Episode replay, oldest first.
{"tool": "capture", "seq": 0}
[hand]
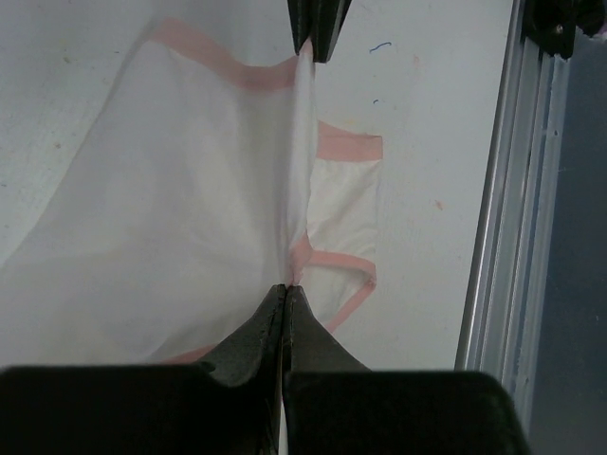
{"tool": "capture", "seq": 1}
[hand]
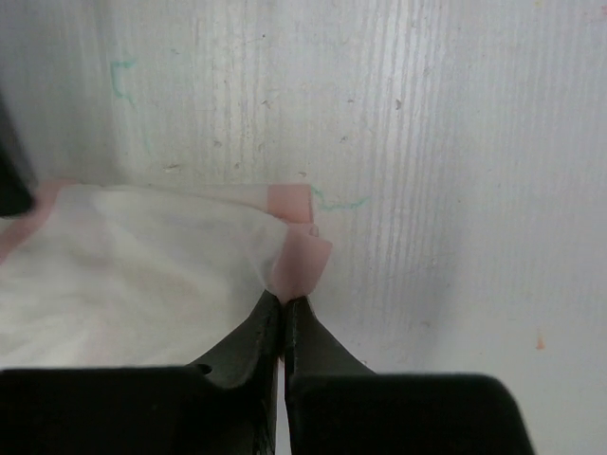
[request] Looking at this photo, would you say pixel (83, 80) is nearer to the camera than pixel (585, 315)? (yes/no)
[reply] yes
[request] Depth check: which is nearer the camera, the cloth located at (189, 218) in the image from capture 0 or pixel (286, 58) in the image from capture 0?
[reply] the cloth located at (189, 218) in the image from capture 0
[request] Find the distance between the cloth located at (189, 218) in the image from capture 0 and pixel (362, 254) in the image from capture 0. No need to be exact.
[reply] 12cm
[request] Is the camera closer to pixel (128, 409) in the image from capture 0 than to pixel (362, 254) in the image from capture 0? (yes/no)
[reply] yes
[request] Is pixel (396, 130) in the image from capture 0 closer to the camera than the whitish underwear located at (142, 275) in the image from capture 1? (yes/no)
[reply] no
